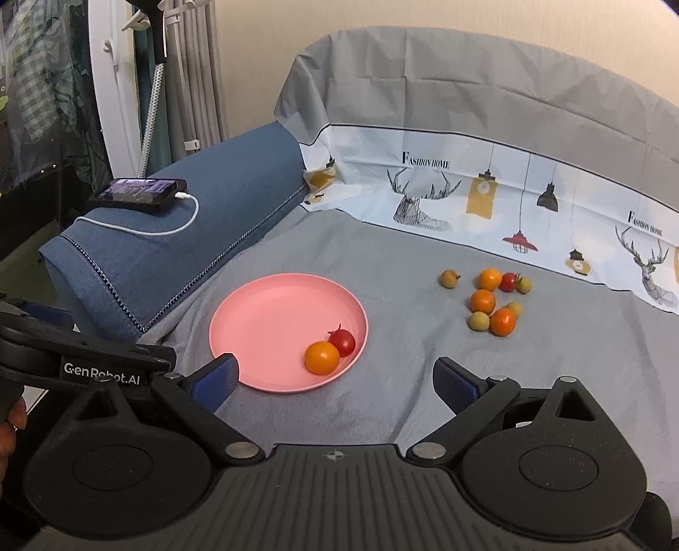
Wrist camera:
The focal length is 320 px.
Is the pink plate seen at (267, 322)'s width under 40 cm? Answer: yes
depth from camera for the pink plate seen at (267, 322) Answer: approx. 41.3 cm
